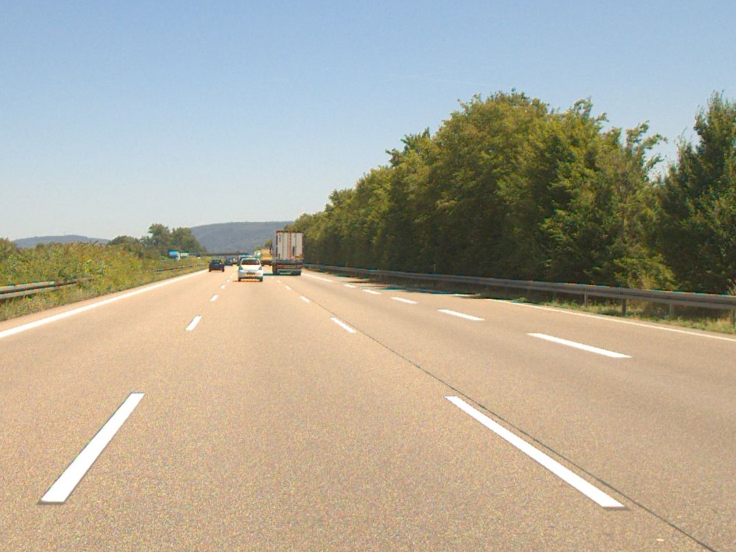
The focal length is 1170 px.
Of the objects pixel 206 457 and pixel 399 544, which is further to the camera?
pixel 206 457

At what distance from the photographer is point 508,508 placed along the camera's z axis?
744 cm

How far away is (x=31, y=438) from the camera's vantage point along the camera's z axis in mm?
9840

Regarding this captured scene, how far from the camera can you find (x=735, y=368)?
1773 cm

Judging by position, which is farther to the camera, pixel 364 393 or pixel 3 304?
pixel 3 304

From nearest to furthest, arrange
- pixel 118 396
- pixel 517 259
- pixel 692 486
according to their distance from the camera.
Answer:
pixel 692 486 < pixel 118 396 < pixel 517 259

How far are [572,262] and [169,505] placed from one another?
3744 cm

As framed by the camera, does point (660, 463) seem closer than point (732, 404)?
Yes

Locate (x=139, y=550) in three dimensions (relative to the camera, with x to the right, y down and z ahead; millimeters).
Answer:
(-1209, 1388, 6172)

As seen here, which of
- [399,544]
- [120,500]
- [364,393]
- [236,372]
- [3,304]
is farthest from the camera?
[3,304]

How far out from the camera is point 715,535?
6.84m

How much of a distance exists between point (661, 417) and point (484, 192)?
159 ft

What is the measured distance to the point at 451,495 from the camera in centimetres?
778

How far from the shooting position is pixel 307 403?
1261 centimetres

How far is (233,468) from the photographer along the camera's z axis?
8.64m

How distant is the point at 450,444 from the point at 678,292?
26413 mm

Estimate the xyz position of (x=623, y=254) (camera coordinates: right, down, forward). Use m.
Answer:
(8.89, -0.71, 41.87)

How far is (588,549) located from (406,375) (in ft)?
31.2

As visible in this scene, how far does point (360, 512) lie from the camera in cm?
721

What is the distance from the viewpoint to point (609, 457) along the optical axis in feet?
31.1

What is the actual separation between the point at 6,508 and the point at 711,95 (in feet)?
102

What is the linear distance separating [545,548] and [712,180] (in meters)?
29.8

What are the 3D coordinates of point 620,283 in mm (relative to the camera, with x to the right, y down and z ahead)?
(8753, 234, 41826)
